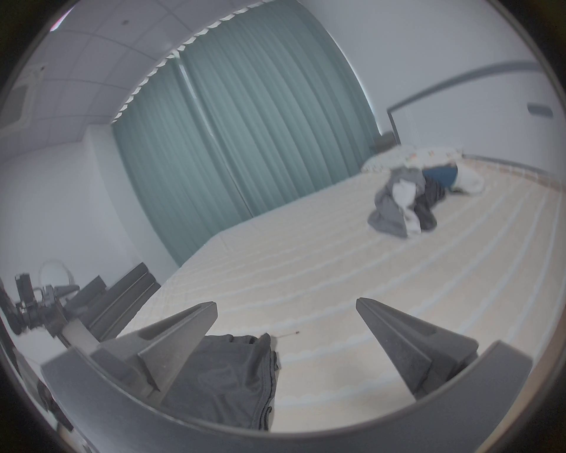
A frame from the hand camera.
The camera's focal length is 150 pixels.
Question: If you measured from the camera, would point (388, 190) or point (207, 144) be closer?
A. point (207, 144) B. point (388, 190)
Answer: B

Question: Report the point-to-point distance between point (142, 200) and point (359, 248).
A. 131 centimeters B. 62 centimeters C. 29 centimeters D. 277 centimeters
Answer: D

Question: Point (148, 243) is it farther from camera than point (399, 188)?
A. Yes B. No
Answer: A

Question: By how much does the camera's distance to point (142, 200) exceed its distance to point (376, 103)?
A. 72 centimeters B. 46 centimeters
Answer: A

